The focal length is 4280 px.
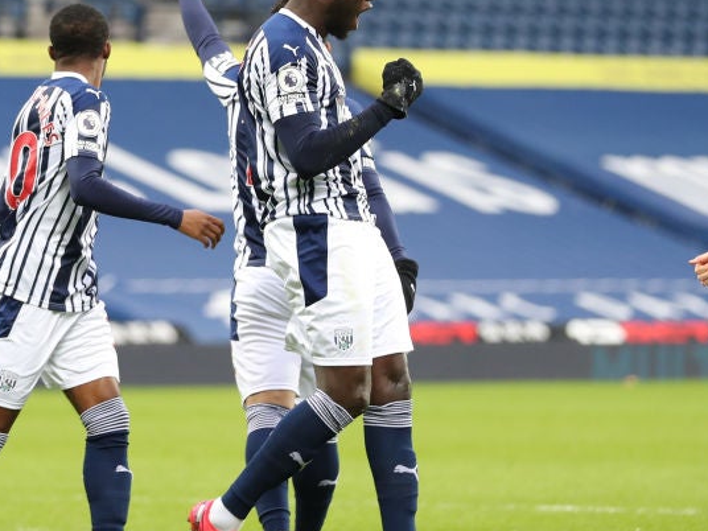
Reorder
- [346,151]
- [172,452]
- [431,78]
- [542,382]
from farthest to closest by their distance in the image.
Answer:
[431,78] → [542,382] → [172,452] → [346,151]

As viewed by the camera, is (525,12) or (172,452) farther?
(525,12)

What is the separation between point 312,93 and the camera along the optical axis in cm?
1411

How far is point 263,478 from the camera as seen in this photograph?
46.9 ft

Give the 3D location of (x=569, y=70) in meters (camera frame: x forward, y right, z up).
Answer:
(58.74, 2.96, 2.67)

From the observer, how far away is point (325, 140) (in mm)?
13764

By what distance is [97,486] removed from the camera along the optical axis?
15.0 meters

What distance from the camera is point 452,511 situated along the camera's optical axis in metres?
21.4

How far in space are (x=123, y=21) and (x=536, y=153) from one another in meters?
5.58

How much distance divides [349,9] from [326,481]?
82.5 inches

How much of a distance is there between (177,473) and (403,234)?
24021 mm

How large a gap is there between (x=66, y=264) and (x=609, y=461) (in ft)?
41.8

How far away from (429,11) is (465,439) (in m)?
29.0

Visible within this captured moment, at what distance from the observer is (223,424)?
33.1m

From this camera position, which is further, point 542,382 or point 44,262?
point 542,382

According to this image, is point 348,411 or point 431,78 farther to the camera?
point 431,78

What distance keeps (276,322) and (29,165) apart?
3.60 ft

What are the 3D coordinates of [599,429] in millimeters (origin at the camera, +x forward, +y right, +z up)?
(32560, 1863, -1250)

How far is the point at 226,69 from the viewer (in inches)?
624

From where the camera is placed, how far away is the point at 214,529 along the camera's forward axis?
14.4m

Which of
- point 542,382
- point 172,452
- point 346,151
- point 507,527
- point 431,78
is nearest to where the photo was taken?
point 346,151

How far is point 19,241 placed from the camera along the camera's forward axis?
1497 centimetres

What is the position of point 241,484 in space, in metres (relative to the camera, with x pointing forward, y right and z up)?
(14.41, -0.38, -0.73)
